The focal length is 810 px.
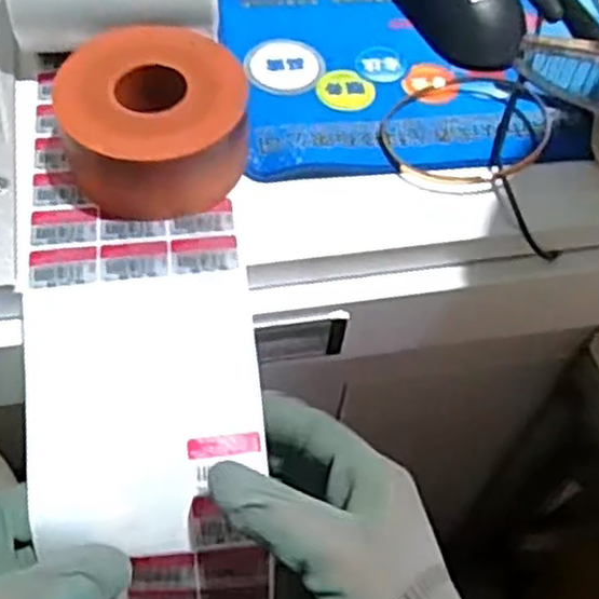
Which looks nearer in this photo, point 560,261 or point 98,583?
point 98,583

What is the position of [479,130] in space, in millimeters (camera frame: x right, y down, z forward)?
(107, -100, 486)

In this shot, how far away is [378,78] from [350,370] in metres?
0.199

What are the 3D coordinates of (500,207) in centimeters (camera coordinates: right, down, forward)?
(11.1, -5.1, 45.5)

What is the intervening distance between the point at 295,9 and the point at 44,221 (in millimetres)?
232

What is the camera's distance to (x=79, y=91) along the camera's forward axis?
0.418 metres

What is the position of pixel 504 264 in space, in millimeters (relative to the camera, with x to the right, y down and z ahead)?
(116, -19, 464)

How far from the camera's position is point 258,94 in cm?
49.3

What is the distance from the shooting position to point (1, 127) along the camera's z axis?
454 mm

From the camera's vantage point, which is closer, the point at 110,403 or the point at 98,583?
the point at 98,583

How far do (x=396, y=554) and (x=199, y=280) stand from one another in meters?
0.165

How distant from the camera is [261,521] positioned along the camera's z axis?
0.334m

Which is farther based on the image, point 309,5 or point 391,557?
point 309,5

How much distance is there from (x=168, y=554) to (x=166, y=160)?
19.3 centimetres

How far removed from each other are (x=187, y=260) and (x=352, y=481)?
0.140m

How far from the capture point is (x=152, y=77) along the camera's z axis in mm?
428

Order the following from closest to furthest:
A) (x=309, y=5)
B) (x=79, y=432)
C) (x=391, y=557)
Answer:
(x=391, y=557)
(x=79, y=432)
(x=309, y=5)

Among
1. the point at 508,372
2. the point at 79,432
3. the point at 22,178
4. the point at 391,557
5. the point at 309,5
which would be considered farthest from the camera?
the point at 508,372

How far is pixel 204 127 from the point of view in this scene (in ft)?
1.358

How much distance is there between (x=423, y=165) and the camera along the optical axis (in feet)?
1.541

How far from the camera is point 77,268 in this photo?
16.17 inches

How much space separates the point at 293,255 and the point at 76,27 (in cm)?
17.7

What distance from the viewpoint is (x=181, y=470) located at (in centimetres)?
38.1
